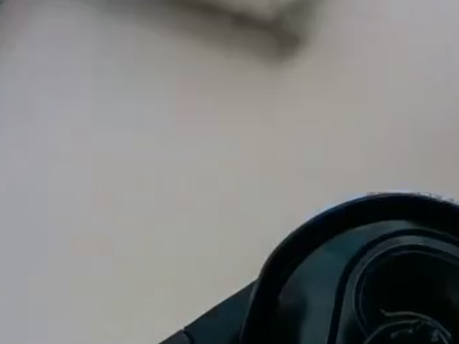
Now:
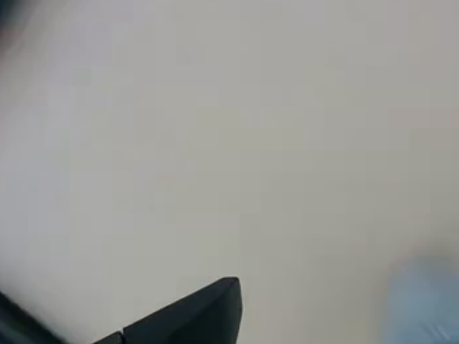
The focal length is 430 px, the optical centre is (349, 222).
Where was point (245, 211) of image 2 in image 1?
out of view
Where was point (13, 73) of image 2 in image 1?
out of view
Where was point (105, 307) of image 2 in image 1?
out of view
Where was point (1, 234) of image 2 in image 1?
out of view
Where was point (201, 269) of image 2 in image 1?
out of view
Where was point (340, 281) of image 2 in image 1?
out of view
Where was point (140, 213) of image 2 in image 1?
out of view
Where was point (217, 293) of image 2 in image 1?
on the gripper
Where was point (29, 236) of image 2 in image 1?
out of view
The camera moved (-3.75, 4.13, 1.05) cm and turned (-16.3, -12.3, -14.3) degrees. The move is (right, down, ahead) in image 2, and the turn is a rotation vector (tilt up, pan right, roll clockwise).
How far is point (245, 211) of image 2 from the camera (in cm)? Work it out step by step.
Match in image 1: out of view, so can't triangulate
Estimated depth ≈ 24.5 cm
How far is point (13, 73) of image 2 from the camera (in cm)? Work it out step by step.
Match in image 1: out of view, so can't triangulate
Estimated depth ≈ 24.8 cm
